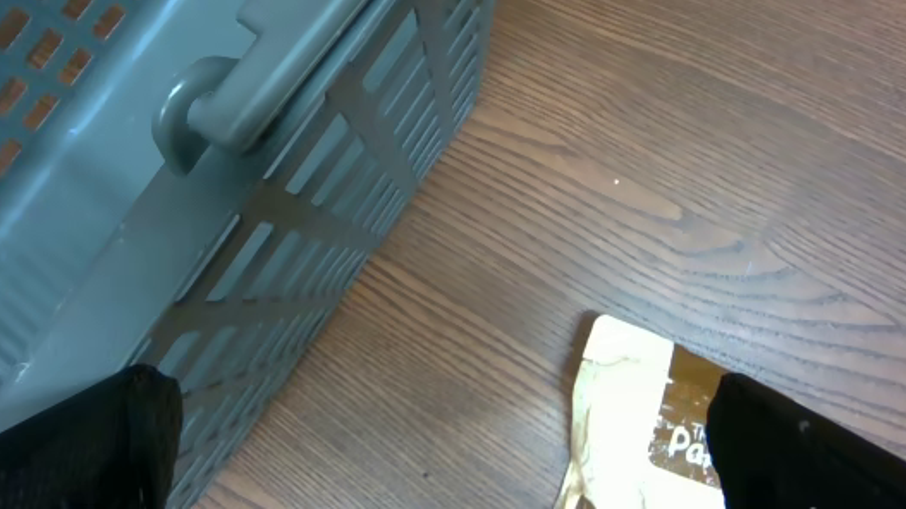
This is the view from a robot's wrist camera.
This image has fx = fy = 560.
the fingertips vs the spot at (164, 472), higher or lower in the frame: higher
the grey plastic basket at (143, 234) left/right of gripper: left
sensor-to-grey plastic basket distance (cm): 9.4
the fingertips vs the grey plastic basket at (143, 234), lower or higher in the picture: lower
